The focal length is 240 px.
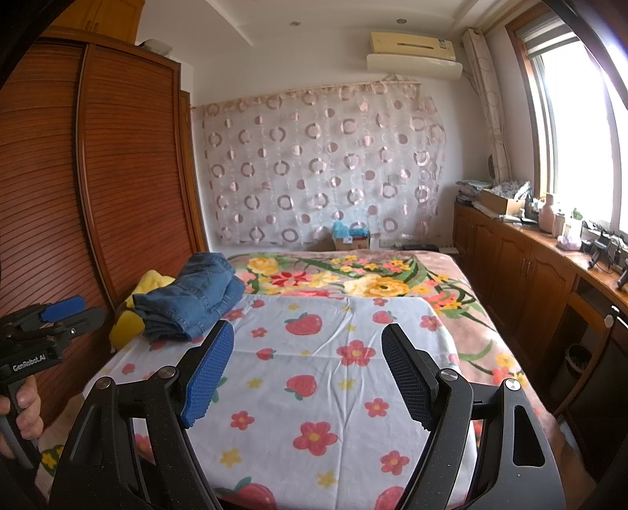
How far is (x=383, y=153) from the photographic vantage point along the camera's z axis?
1856 millimetres

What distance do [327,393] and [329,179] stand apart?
194.0 centimetres

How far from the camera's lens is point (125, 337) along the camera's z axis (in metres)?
0.596

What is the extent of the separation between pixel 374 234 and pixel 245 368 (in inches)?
76.31

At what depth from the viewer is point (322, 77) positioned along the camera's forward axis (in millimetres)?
1671

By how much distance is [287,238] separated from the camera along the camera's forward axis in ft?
7.498

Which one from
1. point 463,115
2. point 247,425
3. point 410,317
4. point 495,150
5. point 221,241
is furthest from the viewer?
point 221,241

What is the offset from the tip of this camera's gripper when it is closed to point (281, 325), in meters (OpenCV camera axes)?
(-0.057, 0.103, 0.371)

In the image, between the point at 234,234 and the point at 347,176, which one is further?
the point at 234,234

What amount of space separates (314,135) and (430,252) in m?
1.351

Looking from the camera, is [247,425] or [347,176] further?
[347,176]

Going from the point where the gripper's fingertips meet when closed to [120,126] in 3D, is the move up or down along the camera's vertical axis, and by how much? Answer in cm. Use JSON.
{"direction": "up", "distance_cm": 63.3}

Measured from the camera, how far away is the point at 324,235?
2.229 m

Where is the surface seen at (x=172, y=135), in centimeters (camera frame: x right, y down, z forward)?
(-77.4, -71.4, 109.2)

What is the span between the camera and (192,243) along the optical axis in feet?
4.516

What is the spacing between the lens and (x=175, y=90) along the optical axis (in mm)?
1019

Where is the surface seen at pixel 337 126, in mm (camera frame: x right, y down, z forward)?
(253, -1142, 1833)

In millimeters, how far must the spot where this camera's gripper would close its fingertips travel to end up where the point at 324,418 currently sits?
241

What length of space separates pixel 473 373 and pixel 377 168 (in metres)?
1.789

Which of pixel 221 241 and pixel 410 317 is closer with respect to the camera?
pixel 410 317

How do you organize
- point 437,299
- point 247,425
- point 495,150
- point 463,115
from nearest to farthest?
point 247,425 < point 437,299 < point 495,150 < point 463,115

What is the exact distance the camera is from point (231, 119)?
1.899 metres

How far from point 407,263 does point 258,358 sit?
117.2 centimetres

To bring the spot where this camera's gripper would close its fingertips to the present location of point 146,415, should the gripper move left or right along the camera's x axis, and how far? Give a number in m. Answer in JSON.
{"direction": "left", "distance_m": 0.052}

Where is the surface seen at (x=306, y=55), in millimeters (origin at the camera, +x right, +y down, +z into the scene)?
(-9, -1847, 1592)

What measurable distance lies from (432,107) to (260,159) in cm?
164.6

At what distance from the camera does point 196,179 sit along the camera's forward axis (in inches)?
84.23
